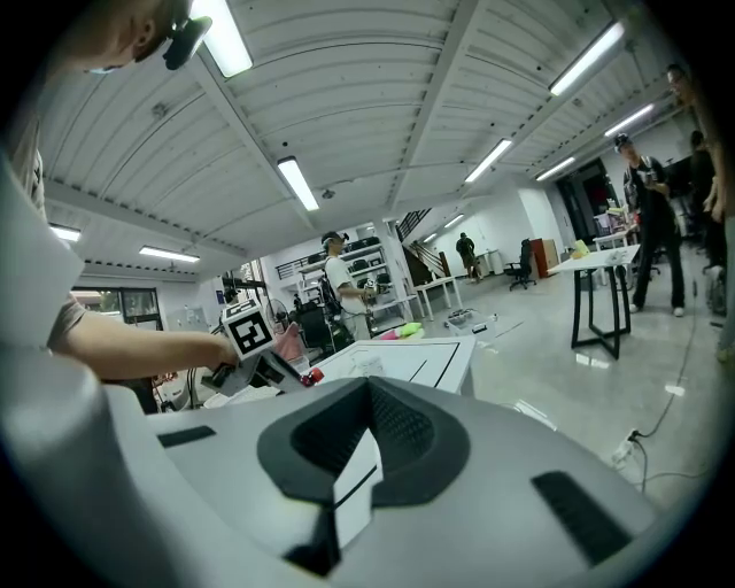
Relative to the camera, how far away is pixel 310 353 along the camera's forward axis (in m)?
2.974

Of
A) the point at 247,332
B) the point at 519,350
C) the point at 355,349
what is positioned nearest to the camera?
the point at 247,332

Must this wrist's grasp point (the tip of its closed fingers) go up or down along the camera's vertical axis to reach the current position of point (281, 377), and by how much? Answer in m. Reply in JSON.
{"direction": "down", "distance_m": 0.090}

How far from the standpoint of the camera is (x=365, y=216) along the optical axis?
3871 mm

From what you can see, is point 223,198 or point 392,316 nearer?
point 223,198

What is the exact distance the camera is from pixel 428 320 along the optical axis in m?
3.414

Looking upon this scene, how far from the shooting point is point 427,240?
5.380 metres

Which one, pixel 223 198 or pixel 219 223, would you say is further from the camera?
pixel 219 223

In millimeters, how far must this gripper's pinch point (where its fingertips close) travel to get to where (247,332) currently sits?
207

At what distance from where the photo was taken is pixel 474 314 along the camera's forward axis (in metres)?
2.335

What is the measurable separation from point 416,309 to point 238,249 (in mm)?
4525

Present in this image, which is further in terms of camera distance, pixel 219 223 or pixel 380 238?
pixel 380 238

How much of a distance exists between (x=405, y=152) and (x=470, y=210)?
11.078ft

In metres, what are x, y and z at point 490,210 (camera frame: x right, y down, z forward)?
(3.384, -2.226, 3.891)

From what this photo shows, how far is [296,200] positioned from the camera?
96.85 inches

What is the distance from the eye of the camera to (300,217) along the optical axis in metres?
3.305

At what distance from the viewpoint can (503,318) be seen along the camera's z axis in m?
2.235

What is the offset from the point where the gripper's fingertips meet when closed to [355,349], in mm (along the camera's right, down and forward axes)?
(-49, 220, 688)

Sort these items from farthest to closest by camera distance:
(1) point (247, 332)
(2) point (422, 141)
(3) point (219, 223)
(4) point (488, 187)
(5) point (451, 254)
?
(5) point (451, 254), (4) point (488, 187), (3) point (219, 223), (2) point (422, 141), (1) point (247, 332)

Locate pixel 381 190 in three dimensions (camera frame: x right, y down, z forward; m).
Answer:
(0.299, -2.076, 3.219)

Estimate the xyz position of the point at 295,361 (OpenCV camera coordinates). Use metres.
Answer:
(-1.098, 1.065, 2.451)

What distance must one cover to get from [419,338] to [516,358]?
3.755ft

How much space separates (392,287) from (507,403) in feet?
9.604

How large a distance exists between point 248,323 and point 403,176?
10.702 ft

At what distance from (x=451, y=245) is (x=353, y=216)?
3167 mm

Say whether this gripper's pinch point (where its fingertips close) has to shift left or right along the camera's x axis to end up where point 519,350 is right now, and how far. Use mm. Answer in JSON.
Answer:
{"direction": "right", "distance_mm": 1581}

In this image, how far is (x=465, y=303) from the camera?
3622 millimetres
